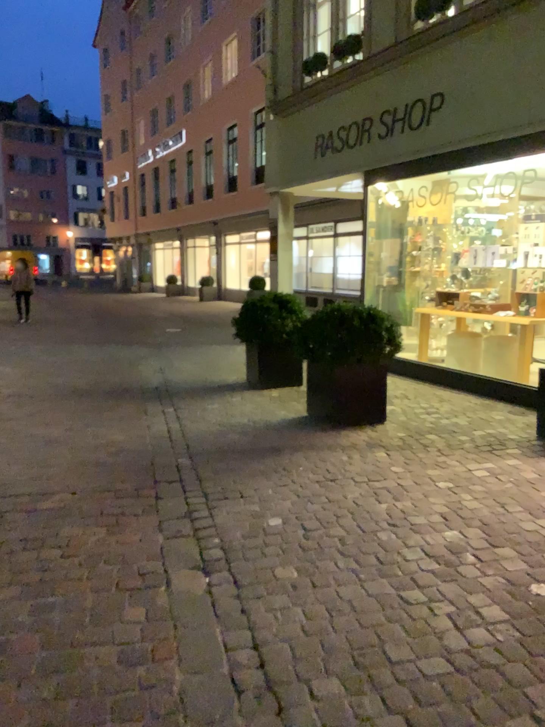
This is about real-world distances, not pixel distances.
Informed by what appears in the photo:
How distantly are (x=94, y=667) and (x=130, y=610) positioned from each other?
327mm

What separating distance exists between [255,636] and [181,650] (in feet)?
0.85

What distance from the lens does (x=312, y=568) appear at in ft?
8.38

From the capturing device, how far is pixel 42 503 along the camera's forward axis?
316cm

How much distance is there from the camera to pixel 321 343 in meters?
4.72

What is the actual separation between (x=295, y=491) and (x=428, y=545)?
3.02ft

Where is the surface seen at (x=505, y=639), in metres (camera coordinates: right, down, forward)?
(0.79, 0.96, 2.05)

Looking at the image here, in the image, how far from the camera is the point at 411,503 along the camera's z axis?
321cm

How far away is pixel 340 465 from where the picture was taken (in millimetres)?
3850

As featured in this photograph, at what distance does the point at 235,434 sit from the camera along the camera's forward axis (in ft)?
15.1

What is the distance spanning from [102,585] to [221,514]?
33.9 inches

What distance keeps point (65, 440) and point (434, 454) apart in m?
2.56

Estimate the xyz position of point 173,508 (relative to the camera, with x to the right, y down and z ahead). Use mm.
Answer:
(-519, 807, 3191)

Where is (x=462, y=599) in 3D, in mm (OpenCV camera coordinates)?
(725, 924, 2291)

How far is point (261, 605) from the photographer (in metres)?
2.28

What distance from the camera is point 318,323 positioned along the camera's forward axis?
4695 millimetres

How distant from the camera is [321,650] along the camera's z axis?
2.01 meters

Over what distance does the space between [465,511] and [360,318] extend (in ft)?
6.24
